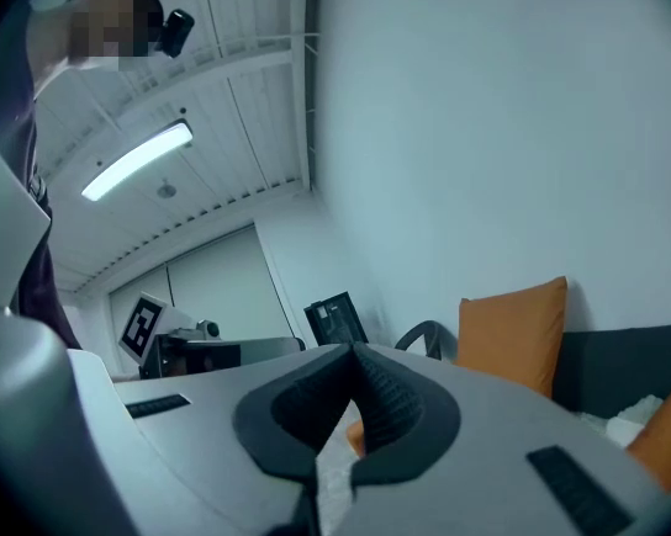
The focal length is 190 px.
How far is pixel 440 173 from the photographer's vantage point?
0.592 metres

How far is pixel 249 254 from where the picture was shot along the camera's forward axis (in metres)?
2.916

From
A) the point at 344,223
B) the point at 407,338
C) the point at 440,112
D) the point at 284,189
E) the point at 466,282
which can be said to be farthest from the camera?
the point at 284,189

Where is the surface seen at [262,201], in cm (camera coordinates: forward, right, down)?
(285.2, -121.7, -107.0)

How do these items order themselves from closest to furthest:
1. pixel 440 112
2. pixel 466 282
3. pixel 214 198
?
pixel 440 112 → pixel 466 282 → pixel 214 198

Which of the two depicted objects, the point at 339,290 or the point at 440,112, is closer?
the point at 440,112

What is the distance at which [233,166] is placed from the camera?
2.099m

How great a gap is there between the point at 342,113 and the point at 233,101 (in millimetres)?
1146

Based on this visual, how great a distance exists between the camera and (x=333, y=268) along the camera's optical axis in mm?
2740

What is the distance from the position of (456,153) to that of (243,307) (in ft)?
10.112

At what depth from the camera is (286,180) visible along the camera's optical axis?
2.834 m

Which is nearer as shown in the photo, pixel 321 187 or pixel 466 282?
pixel 466 282

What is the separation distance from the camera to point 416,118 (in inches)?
22.44

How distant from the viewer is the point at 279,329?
271.2 cm

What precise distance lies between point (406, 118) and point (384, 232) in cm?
77.2

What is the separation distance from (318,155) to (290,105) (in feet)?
2.260

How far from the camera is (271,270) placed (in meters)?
2.745

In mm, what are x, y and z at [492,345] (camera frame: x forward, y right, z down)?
(413, 449, 237)

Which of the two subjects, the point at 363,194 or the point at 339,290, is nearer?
the point at 363,194

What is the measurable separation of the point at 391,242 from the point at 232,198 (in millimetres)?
2664

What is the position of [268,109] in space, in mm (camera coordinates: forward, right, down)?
(1523, -749, -1643)

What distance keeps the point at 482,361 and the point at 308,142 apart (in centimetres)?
265.2

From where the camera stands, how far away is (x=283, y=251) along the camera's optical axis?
110.02 inches
